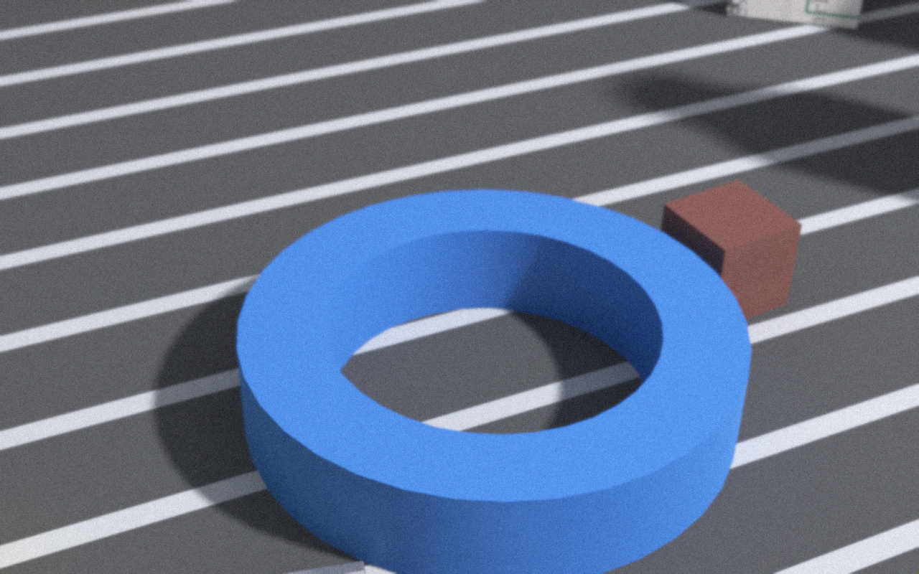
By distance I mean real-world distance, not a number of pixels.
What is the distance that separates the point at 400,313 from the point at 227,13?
201 millimetres

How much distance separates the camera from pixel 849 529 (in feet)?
0.944

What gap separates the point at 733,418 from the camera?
285mm

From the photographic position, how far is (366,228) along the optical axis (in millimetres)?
336

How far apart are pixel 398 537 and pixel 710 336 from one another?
3.34 inches

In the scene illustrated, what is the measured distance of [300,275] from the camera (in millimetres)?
319

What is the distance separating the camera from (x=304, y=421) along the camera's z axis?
277 millimetres

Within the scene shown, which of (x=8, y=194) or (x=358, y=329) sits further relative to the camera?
(x=8, y=194)

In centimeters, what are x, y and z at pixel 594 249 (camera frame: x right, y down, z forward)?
(3.3, -0.9, 33.0)

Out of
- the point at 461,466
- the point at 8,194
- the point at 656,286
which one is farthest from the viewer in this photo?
the point at 8,194

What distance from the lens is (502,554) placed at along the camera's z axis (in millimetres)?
267

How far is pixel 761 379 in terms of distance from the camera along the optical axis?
0.329 m

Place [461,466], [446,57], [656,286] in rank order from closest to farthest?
1. [461,466]
2. [656,286]
3. [446,57]

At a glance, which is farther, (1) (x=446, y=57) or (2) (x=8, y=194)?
(1) (x=446, y=57)

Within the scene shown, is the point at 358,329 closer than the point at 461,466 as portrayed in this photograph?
No

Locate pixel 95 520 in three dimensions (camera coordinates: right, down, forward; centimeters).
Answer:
(-7.7, 4.9, 28.6)

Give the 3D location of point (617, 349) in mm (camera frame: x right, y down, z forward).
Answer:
(39, 16, 336)

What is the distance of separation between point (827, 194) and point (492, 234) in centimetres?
11.9

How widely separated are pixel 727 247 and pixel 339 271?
94mm

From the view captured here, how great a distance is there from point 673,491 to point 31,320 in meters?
0.169

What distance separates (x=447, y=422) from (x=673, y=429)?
59mm

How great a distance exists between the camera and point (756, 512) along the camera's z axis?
291 millimetres

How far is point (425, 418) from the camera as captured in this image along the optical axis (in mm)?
315
